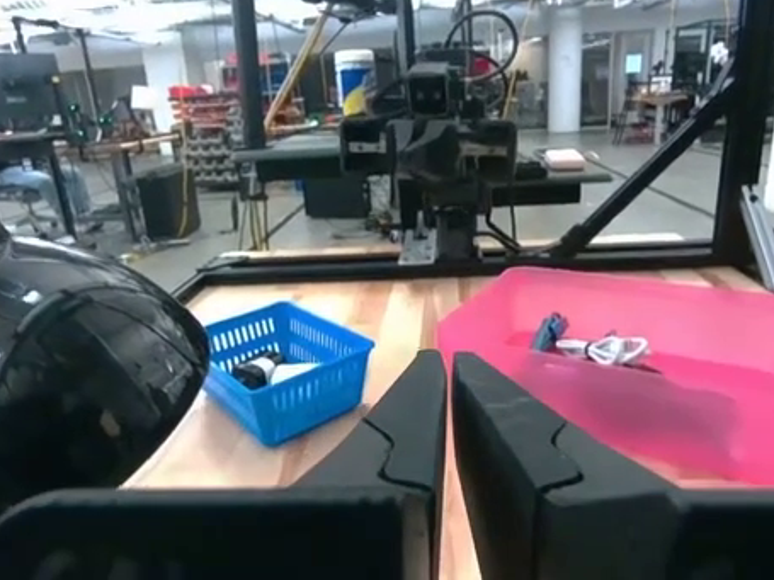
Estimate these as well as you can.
The separation between the fingertips and the blue basket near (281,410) measures 370 mm.
